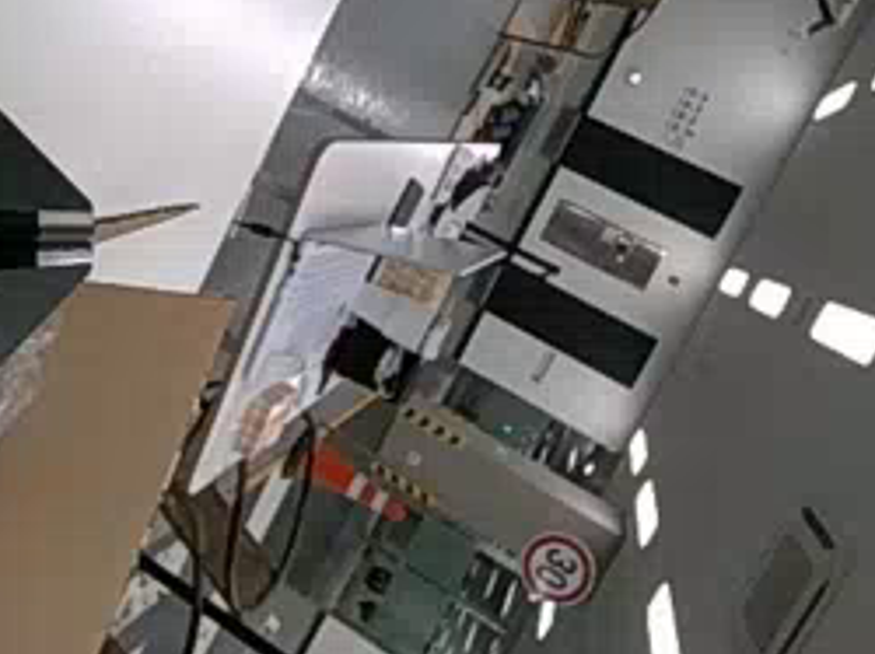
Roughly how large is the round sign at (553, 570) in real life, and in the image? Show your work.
Actual size ~ 43.2 cm
Edges: (523, 570), (593, 570)
Apparent size = 593 - 523 = 70 px
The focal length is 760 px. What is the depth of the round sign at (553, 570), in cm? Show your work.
Distance = focal length * actual size / apparent size = 760 * 43.2 / 70 = 469.0 cm
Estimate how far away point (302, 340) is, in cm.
128.2
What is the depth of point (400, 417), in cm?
846.0
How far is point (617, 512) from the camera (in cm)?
872.7
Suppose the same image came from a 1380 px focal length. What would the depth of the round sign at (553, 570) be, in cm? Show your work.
Distance = focal length * actual size / apparent size = 1380 * 43.2 / 70 = 851.7 cm
